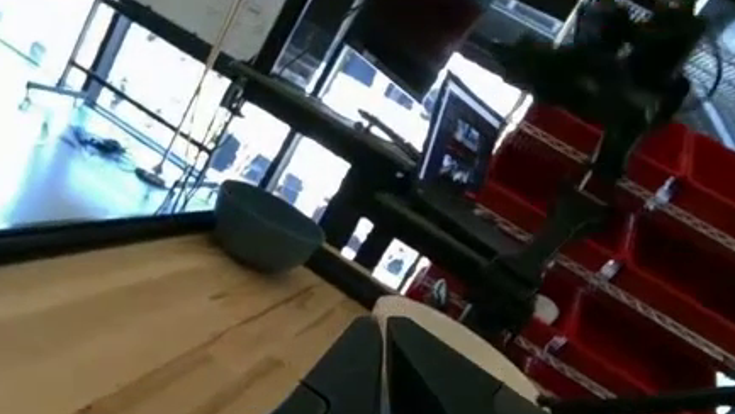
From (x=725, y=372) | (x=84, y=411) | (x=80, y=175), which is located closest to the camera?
(x=84, y=411)

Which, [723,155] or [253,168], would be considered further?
[253,168]

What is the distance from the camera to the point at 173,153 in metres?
3.296

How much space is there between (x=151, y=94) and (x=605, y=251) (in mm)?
2675

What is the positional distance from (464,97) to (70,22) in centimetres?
302.1

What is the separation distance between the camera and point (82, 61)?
3315mm

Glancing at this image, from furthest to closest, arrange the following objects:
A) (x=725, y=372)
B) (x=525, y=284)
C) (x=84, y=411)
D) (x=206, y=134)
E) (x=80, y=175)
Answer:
(x=206, y=134), (x=80, y=175), (x=725, y=372), (x=525, y=284), (x=84, y=411)

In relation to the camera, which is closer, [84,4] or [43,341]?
[43,341]

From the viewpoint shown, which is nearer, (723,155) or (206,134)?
(723,155)

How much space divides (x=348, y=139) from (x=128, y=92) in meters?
2.669

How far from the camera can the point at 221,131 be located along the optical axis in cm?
323.4

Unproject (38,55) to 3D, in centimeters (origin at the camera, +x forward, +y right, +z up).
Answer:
(334.1, -207.6, 96.0)

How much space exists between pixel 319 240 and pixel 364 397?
66.7 centimetres

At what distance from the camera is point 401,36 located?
1.413m

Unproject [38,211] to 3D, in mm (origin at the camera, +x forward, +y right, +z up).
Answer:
(2032, -1283, -14)

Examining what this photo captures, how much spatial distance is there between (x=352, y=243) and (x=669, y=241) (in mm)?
1267

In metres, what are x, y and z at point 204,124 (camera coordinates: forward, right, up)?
(3.245, -0.978, 0.490)

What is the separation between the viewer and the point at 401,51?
4.683ft

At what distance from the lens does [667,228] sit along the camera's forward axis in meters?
1.870

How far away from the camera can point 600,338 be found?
1.933 meters

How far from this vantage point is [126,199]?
8.590ft

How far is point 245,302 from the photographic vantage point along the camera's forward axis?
0.586m

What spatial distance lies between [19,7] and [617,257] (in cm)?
362.6
